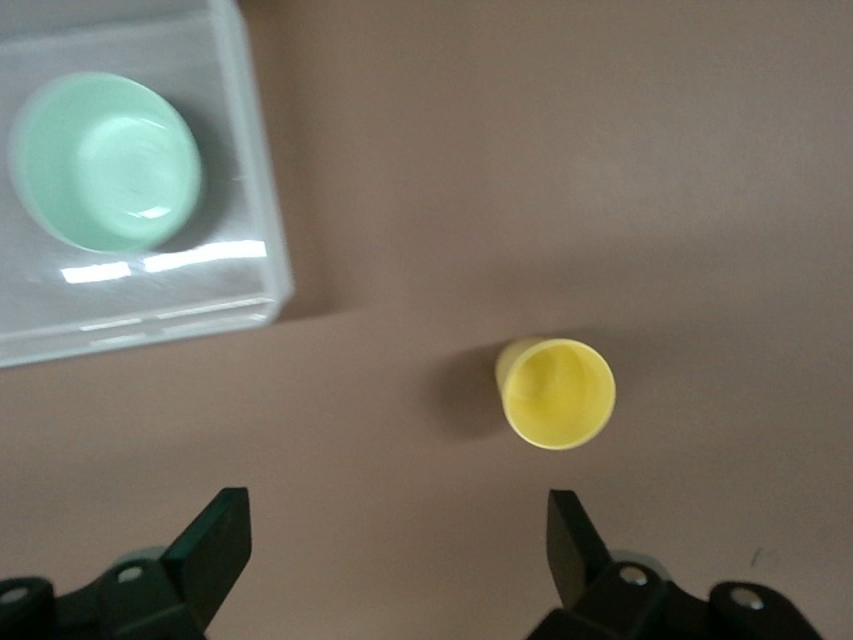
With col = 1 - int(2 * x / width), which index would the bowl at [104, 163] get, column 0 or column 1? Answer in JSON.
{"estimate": "column 1"}

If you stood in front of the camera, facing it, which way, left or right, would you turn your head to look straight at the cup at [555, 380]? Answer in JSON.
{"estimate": "left"}

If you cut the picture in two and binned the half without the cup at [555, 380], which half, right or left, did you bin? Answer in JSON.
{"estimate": "left"}

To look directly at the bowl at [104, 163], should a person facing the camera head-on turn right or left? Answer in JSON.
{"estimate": "right"}

